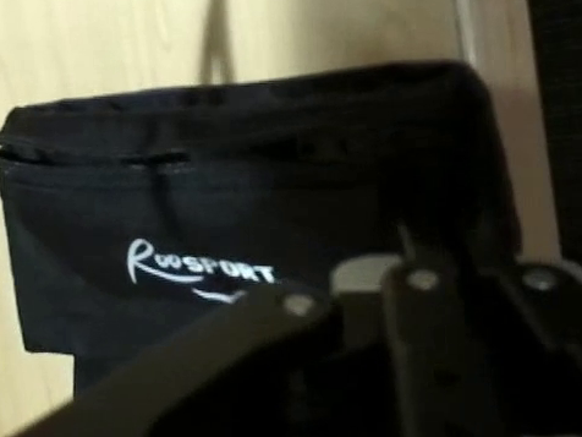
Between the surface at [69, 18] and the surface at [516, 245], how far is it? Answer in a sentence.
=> A straight line from the surface at [516, 245] to the surface at [69, 18] would be 17.6 centimeters long.
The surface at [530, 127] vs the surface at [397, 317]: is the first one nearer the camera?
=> No.
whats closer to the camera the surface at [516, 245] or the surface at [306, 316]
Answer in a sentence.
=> Of the two, the surface at [516, 245] and the surface at [306, 316], the one nearest the camera is the surface at [306, 316].
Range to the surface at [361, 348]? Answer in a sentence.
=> The estimated depth of the surface at [361, 348] from the camera is 12.4 centimeters.
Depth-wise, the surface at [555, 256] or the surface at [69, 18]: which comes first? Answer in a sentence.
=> From the camera's viewpoint, the closer of the surface at [555, 256] and the surface at [69, 18] is the surface at [555, 256].
